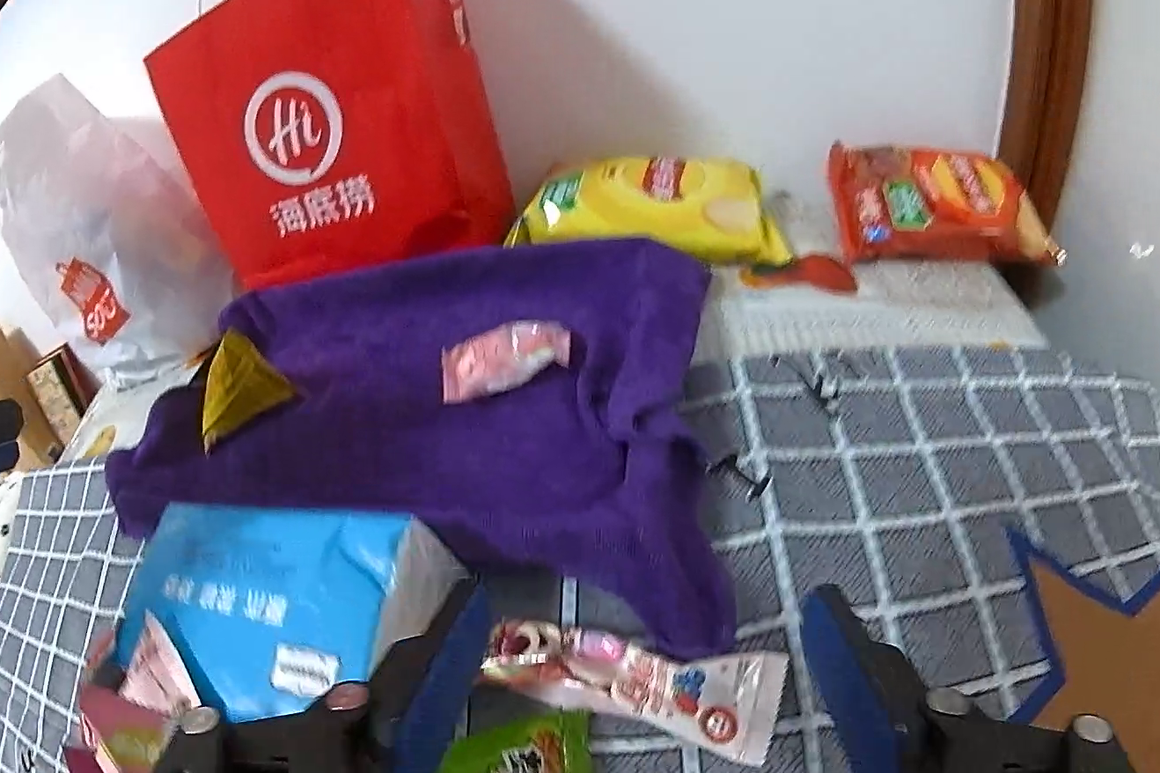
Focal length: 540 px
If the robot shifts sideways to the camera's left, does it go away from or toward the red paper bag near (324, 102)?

toward

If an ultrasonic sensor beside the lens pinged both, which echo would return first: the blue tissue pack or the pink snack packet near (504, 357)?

the blue tissue pack

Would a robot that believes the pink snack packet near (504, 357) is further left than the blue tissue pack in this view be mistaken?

yes

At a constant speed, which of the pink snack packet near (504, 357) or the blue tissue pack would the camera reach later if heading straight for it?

the pink snack packet

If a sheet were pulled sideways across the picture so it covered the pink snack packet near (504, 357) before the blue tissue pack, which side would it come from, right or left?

right

